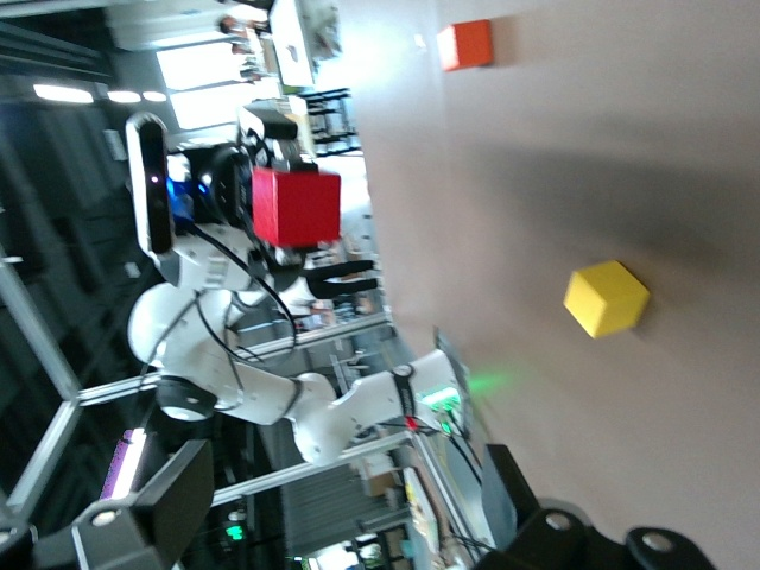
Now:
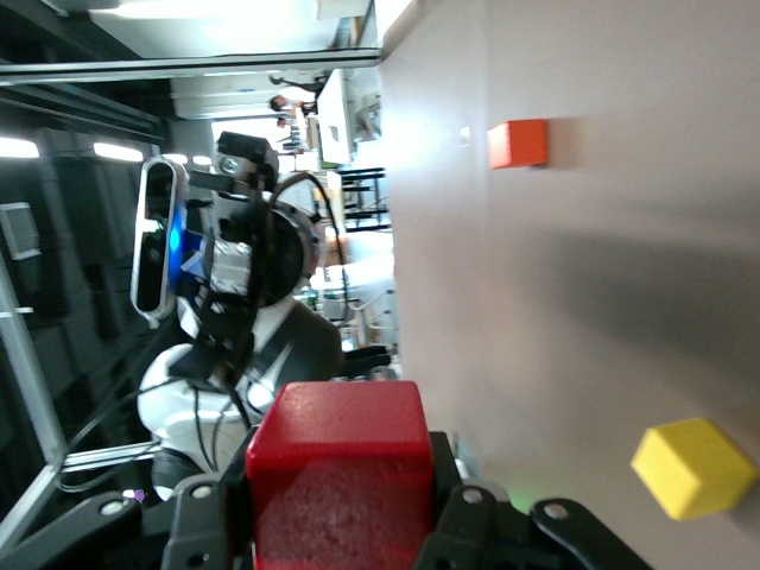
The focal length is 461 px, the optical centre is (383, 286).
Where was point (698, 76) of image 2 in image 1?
out of view
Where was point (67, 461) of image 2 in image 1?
[82, 396]
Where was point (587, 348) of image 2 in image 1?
[533, 224]
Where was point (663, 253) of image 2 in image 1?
[583, 131]
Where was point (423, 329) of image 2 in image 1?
[399, 239]
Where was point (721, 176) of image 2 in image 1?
[620, 58]
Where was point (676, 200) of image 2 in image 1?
[590, 83]
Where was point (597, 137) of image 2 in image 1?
[530, 33]
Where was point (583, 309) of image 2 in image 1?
[528, 191]
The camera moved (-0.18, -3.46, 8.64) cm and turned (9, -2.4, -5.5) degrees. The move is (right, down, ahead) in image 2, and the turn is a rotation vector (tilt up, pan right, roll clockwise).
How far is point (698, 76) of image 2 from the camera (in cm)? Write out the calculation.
Match in image 1: out of view, so can't triangulate
Depth ≈ 32.6 cm
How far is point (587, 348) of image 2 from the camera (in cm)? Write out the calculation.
Match in image 1: (533, 224)
Lens distortion: small
With the camera's turn undone = (533, 224) rotated by (-9, 2.4, 5.5) degrees = (555, 312)
Shift in y = 312 - 348 = -36 px
Pixels from centre = 312 - 286 = 26 px
Depth = (focal length * move down - pixels from centre * move ahead) / shift = (461 * (-3.46) - 26 * 8.64) / (-36) = (-1595.06 - 224.64) / (-36) = -1819.7 / (-36) = 50.5 cm
